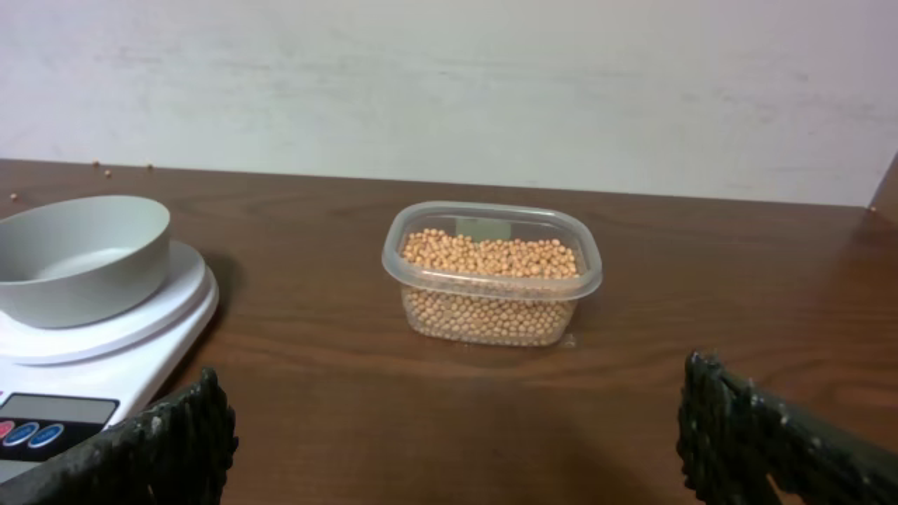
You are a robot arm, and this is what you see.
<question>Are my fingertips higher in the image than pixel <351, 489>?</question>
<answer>Yes.</answer>
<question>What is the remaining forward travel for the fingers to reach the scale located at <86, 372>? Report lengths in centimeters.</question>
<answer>Approx. 15.2 cm.</answer>
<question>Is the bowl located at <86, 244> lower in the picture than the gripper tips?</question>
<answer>No.</answer>
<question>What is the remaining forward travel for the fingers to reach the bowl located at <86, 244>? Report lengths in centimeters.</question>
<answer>Approx. 24.8 cm.</answer>
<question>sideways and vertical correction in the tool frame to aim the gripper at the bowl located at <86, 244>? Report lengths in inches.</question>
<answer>It's 11.1 in to the left and 2.8 in down in the gripper's frame.</answer>
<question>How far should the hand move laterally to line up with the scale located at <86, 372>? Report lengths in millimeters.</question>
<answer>Estimate: 226 mm to the left.</answer>
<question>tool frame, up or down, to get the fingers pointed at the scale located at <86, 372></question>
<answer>Move the gripper down.</answer>
